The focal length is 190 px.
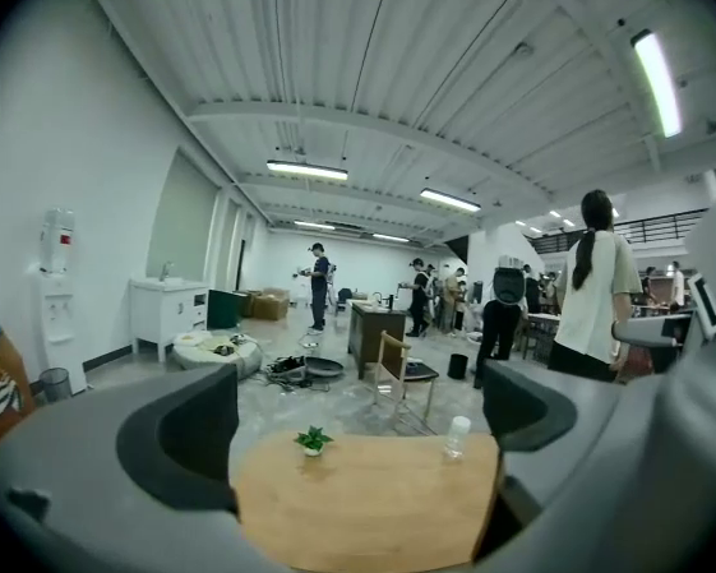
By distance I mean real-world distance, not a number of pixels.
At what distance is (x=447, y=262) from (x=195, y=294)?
5.740m

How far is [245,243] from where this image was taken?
4.440 metres

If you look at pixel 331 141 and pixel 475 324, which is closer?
pixel 331 141

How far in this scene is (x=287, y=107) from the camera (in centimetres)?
148.3

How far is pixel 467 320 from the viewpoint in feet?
12.792

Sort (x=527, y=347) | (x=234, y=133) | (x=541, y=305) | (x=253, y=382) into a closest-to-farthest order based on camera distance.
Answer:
(x=253, y=382)
(x=234, y=133)
(x=527, y=347)
(x=541, y=305)

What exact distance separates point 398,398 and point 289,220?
4694 millimetres

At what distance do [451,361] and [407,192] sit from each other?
10.176 feet

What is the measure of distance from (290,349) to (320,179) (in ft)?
9.932

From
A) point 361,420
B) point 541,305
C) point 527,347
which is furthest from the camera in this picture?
point 541,305

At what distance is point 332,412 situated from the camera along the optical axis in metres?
1.398

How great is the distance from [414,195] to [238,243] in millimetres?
4144

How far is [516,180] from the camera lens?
80.54 inches

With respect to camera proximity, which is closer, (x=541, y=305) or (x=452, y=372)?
(x=452, y=372)

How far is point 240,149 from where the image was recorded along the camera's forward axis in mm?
2326

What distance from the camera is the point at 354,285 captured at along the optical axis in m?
4.892

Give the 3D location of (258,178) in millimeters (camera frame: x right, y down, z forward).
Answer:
(-1969, -2082, 3183)

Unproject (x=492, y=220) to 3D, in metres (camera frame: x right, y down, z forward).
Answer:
(3.123, -1.517, 3.724)

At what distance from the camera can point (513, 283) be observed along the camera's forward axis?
1.489m

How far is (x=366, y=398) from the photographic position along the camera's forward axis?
164.7 centimetres

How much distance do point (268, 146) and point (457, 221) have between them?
13.500ft

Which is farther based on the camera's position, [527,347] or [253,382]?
[527,347]

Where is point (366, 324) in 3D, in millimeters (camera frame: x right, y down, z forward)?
(90, 398, 1968)
